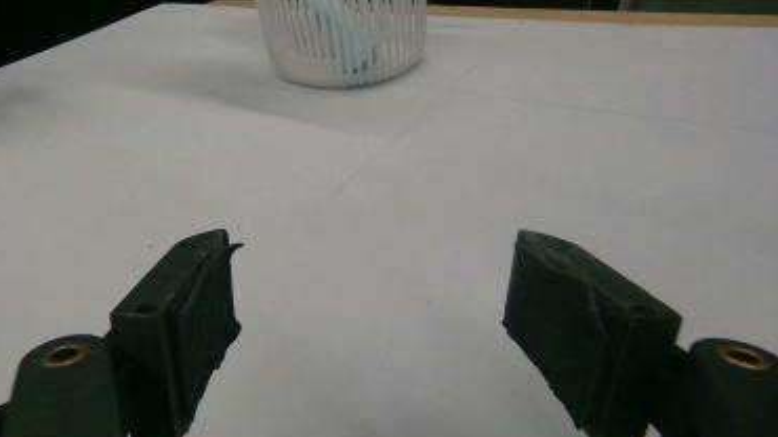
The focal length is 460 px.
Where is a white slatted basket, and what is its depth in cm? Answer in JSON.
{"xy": [345, 43], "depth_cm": 30.3}
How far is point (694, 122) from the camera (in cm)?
23.5
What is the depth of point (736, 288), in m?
0.16
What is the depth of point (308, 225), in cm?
21.8
